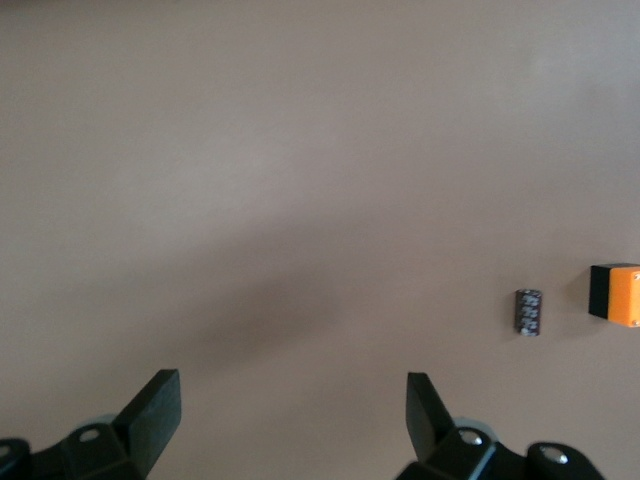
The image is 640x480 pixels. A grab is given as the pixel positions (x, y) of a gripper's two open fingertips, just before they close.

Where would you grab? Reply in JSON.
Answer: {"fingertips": [[520, 340], [529, 280]]}

